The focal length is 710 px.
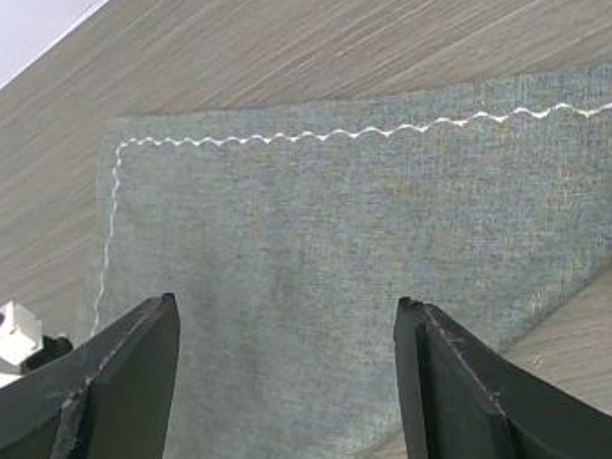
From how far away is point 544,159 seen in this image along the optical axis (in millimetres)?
337

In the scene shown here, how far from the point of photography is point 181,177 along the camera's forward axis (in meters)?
0.51

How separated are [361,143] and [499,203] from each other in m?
0.09

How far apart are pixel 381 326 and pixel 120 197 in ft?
0.87

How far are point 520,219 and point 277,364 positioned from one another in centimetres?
17.1

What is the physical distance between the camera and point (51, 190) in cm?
62.9

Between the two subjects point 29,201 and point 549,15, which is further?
point 29,201

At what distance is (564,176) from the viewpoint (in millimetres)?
330

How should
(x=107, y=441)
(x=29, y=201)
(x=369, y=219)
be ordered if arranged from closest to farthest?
(x=107, y=441) < (x=369, y=219) < (x=29, y=201)

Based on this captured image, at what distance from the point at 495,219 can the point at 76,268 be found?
370mm

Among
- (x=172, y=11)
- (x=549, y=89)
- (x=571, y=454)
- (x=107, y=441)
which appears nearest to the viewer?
(x=571, y=454)

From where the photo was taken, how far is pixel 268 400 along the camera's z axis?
42.6 centimetres

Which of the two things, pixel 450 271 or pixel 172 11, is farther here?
pixel 172 11

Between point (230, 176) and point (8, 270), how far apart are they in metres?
0.30

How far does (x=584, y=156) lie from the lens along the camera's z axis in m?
0.33

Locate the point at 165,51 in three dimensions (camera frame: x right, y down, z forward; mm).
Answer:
(-109, -138, 549)

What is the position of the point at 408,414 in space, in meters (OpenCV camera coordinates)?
(0.021, 0.038, 0.143)

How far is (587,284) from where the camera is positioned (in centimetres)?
31.6

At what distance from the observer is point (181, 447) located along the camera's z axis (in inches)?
18.54

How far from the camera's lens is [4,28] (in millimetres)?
636

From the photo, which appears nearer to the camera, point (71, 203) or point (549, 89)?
point (549, 89)

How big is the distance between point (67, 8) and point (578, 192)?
0.48 m

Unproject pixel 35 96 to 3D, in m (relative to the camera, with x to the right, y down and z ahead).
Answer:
(-0.260, -0.127, 0.676)
